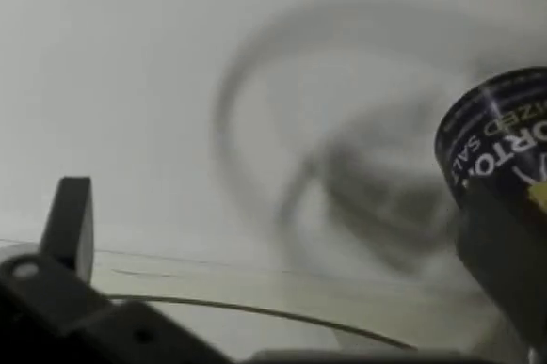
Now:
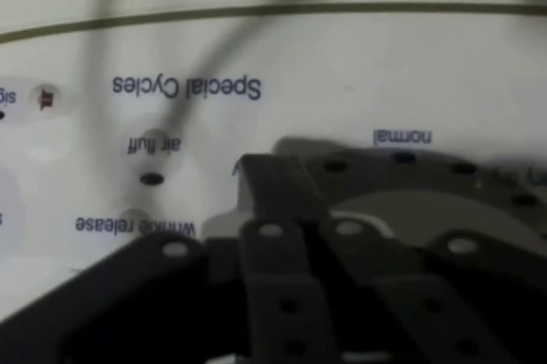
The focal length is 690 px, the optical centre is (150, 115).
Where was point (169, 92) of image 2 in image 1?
hidden
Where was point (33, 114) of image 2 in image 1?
hidden
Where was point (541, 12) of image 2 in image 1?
[265, 312]
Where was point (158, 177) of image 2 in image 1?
out of view
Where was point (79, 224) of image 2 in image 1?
out of view
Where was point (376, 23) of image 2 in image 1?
[196, 309]
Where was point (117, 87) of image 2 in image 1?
hidden
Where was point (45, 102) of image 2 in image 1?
hidden
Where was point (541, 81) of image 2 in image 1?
[262, 344]
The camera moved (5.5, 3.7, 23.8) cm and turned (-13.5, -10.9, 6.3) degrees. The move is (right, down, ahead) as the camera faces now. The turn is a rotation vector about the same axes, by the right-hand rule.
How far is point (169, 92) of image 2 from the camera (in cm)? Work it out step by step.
Match in image 1: hidden, so can't triangulate
Depth by eye ≈ 19.5 cm
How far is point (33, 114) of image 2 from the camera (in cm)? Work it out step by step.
Match in image 1: hidden, so can't triangulate
Depth by eye ≈ 19.8 cm
